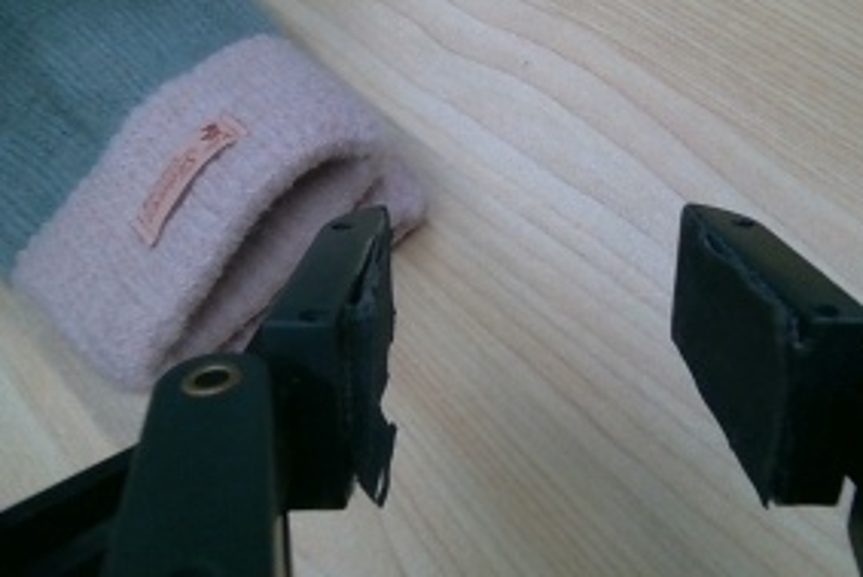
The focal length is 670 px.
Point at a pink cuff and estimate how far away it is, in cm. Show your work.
Location: (163, 303)
Edges: (51, 317), (365, 105)
Apparent size = √((365 - 51)² + (317 - 105)²) = 379 px
Real size ≈ 8.0 cm
Depth = focal length · real size / apparent size = 670 · 8.0 / 379 = 14.1 cm
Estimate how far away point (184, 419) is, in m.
0.060
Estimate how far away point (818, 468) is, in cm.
7.3
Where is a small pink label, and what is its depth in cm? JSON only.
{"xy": [221, 132], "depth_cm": 14.3}
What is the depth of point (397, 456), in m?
0.150
